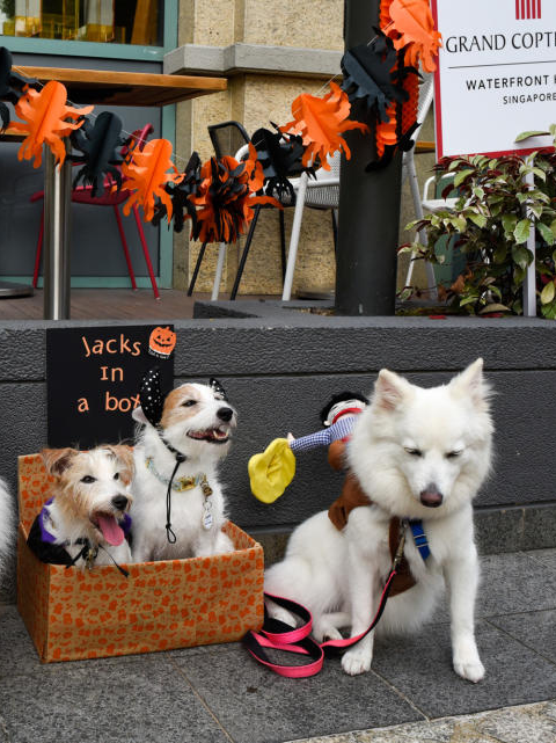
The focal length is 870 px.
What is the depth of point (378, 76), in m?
3.625
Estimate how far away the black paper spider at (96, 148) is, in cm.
332.2
